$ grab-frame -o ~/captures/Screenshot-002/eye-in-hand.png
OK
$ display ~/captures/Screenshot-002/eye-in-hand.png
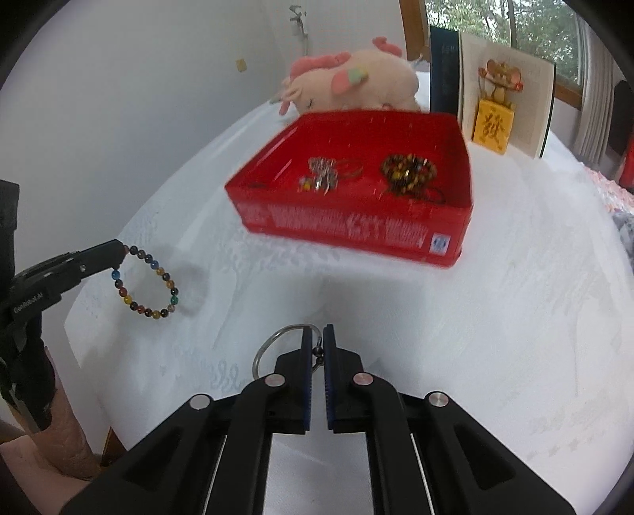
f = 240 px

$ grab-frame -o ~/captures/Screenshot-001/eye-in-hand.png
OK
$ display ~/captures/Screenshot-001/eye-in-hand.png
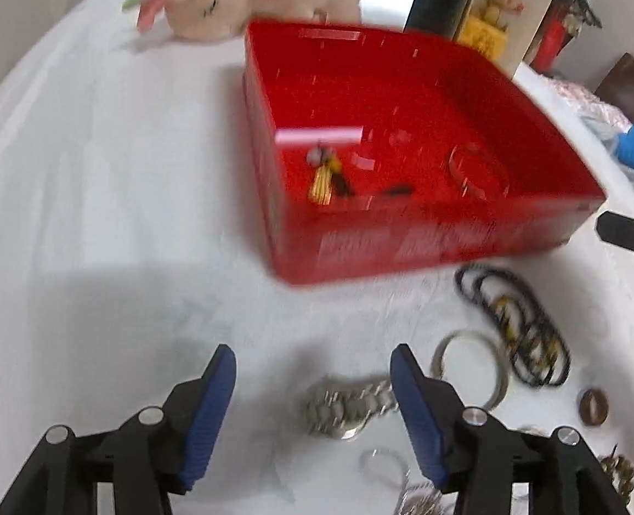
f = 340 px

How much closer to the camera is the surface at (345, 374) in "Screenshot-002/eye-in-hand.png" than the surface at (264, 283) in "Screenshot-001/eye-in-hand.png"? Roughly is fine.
96 millimetres
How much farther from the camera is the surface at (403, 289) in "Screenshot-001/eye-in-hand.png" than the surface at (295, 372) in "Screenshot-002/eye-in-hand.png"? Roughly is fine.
105 millimetres
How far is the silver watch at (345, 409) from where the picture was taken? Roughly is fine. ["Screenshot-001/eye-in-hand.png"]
around 145 millimetres
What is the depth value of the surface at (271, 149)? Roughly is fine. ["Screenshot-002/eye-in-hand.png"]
around 302 millimetres
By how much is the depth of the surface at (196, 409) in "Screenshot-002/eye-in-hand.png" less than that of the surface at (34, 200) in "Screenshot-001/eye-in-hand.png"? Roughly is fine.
127 millimetres
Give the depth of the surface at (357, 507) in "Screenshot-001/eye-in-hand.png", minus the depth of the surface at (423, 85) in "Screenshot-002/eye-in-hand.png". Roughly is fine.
-445 millimetres
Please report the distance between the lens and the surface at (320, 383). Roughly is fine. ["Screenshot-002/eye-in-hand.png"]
around 169 millimetres
